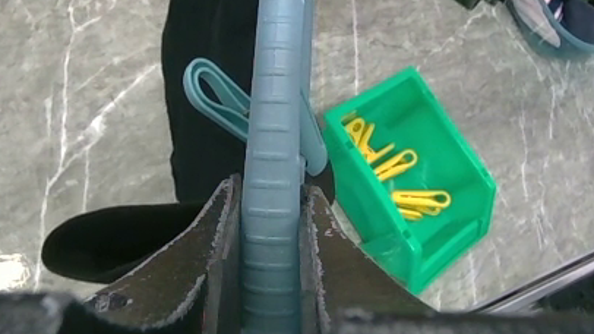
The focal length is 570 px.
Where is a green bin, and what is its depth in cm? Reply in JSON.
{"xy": [414, 252], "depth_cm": 48.1}
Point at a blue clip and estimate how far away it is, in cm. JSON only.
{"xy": [230, 113], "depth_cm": 18.2}
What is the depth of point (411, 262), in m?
0.489
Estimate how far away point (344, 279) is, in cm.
8.6
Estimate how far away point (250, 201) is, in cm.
12.3
